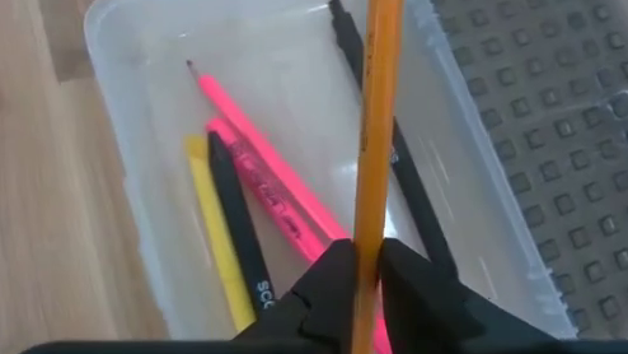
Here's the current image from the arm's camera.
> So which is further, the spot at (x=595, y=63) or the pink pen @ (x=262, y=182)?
The spot at (x=595, y=63).
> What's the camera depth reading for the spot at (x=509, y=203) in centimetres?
15.8cm.
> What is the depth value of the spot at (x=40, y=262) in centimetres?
17.5cm.
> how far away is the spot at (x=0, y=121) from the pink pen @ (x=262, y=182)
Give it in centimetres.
12.1cm.
